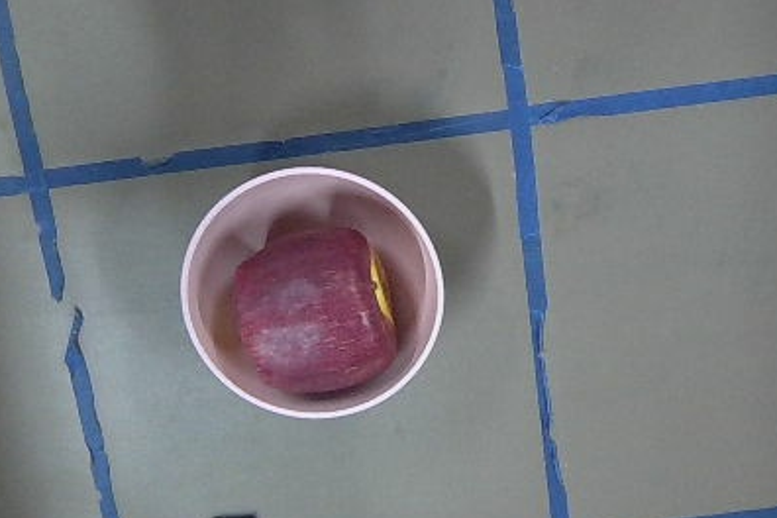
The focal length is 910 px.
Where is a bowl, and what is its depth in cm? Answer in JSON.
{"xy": [275, 205], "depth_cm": 45.7}
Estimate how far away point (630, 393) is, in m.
0.483
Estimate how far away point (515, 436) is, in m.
0.487
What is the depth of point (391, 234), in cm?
46.0
